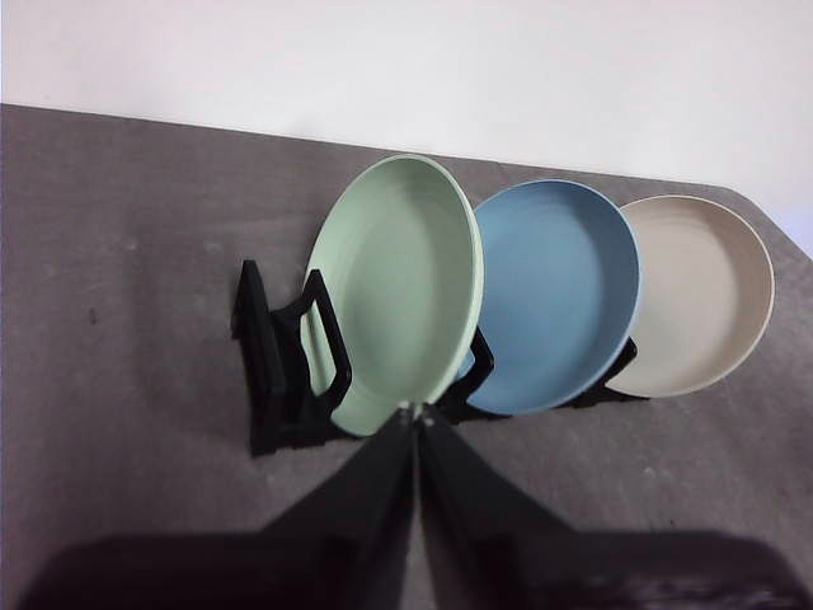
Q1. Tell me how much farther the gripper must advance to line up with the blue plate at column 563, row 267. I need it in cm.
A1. 34.0 cm.

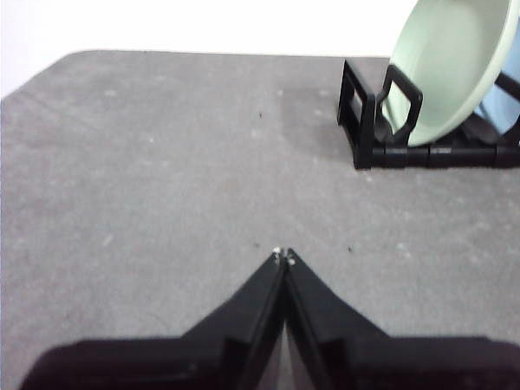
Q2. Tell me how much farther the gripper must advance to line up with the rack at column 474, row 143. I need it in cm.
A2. 31.1 cm.

